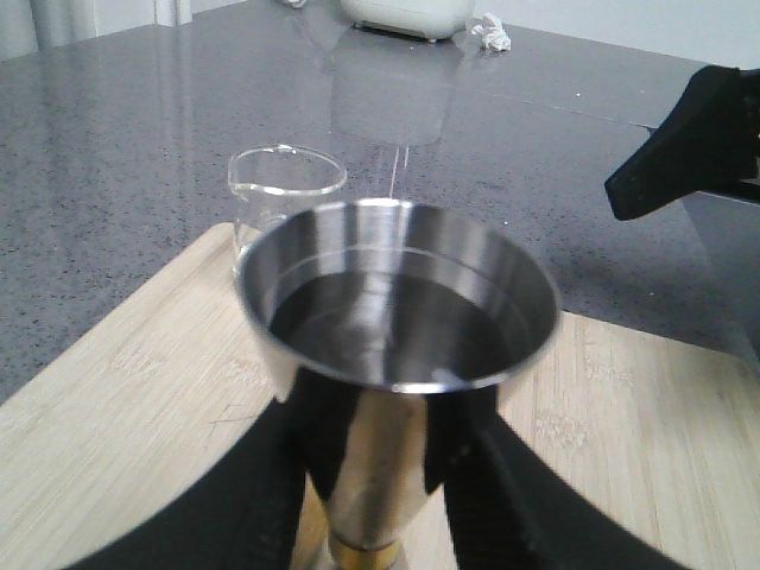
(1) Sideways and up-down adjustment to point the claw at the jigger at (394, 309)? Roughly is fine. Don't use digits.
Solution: right by zero centimetres; up by two centimetres
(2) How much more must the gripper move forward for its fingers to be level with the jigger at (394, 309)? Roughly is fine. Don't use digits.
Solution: one centimetre
